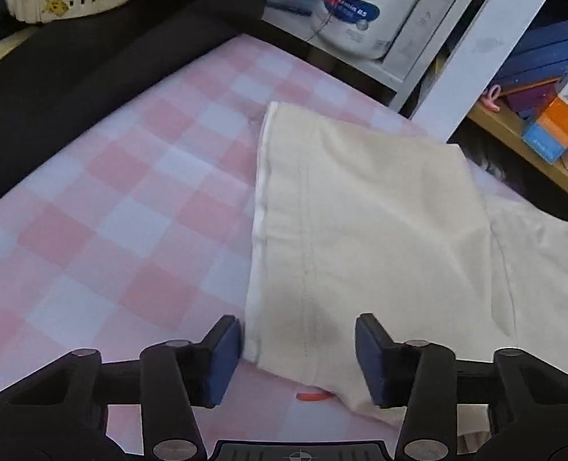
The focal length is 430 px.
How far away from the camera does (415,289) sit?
0.731 ft

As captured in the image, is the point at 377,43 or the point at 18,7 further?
the point at 377,43

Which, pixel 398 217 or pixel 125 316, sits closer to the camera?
pixel 125 316

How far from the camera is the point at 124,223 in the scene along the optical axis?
18.0 cm

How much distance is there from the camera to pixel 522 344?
228 mm

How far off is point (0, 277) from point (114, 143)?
0.095 meters

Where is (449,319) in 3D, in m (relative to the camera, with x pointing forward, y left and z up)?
(0.215, -0.088, -0.048)

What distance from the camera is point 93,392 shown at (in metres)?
0.078

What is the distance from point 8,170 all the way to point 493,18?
1.121 ft

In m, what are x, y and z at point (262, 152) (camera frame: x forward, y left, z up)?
(0.246, 0.012, 0.045)

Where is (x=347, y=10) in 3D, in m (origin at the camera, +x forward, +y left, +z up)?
(0.367, -0.059, 0.209)

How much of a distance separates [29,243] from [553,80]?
46.0 centimetres

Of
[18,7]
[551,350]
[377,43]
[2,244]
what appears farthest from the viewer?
[377,43]

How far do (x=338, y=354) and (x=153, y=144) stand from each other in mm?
141

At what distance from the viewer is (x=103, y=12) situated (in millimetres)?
213

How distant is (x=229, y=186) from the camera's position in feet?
0.724

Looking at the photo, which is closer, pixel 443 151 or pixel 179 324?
pixel 179 324

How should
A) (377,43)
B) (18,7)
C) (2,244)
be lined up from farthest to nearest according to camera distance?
1. (377,43)
2. (18,7)
3. (2,244)

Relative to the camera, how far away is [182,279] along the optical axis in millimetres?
175

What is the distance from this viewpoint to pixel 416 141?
0.816 ft

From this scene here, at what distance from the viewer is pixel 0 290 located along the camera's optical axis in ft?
0.450

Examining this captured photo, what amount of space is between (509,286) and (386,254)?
101 millimetres

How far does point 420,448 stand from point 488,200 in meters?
0.305
